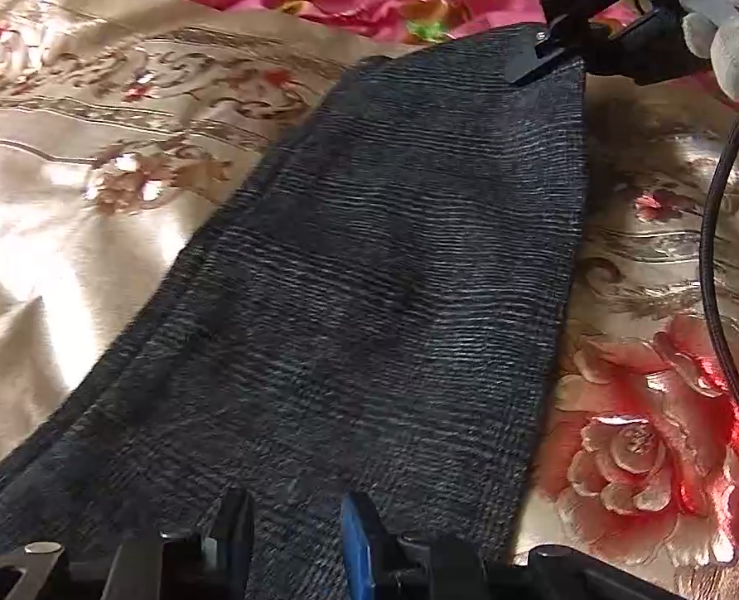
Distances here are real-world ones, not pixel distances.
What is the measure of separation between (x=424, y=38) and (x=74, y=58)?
314mm

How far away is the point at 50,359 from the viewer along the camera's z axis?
25.1cm

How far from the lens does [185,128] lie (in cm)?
37.1

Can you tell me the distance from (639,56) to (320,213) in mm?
190

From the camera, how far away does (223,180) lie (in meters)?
0.325

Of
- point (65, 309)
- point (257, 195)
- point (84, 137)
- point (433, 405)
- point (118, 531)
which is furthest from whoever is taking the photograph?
point (84, 137)

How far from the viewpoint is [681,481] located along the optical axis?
17.0 cm

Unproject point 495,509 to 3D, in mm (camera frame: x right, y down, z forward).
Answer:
(41, 65, 185)

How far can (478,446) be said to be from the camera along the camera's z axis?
0.202 meters

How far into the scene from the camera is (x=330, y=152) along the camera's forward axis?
335 millimetres

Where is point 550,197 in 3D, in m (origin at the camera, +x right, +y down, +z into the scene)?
(0.086, -0.049, 0.281)

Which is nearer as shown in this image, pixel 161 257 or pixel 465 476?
pixel 465 476

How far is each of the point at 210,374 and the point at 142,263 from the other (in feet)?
0.270

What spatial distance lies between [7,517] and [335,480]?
0.117 metres

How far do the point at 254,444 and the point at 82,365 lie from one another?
93 mm

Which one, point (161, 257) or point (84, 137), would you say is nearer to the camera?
point (161, 257)

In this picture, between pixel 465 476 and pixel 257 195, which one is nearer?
pixel 465 476

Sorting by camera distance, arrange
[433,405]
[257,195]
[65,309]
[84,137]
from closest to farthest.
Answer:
[433,405]
[65,309]
[257,195]
[84,137]

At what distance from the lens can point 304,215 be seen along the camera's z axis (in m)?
0.295

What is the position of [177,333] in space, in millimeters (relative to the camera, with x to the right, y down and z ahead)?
(-81, 14, 254)

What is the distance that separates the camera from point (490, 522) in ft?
0.596

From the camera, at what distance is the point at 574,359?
221mm

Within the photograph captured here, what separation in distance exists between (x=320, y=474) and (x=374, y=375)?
4.6cm
